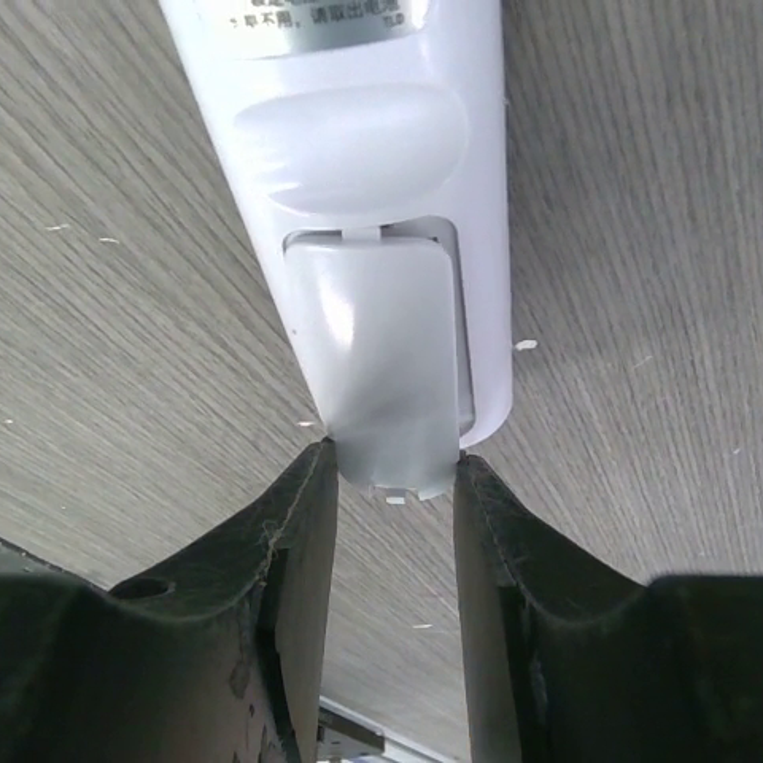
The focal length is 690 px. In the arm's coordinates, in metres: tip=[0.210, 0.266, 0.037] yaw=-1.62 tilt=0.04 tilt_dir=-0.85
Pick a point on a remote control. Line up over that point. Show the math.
Remote control: pixel (375, 175)
Spot straight below the gripper: (395, 461)
Offset right in the picture ≈ -0.002 m
Offset up in the picture ≈ 0.069 m
Picture right, in the arm's axes = (cos(yaw), sin(yaw)) = (cos(-1.62), sin(-1.62)) = (-0.049, -0.999)
Picture up, in the arm's axes = (-sin(yaw), cos(yaw)) = (0.999, -0.049)
Move = offset right * picture right + offset up * picture up = -0.002 * (-0.049, -0.999) + 0.069 * (0.999, -0.049) = (0.069, -0.001) m
Target = tip + move = (0.210, 0.266) + (0.069, -0.001) = (0.279, 0.265) m
Length of the move = sqrt(0.069^2 + (-0.001)^2) = 0.069 m
Lined up before the move (within 0.02 m)? 0.069 >= 0.02, so no
